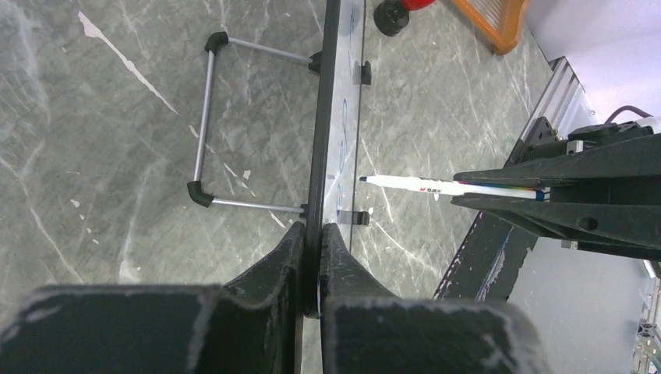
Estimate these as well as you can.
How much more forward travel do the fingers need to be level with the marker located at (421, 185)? 2.7 in.
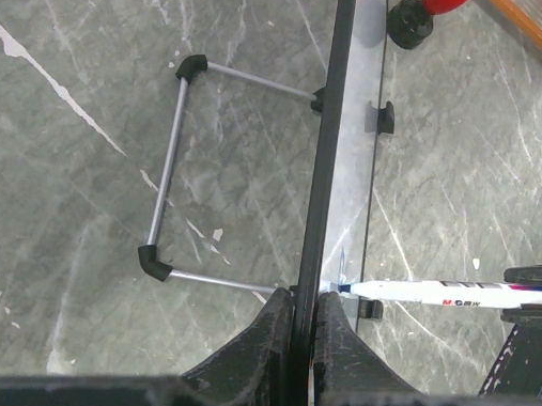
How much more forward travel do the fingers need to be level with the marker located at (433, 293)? 0.9 in.
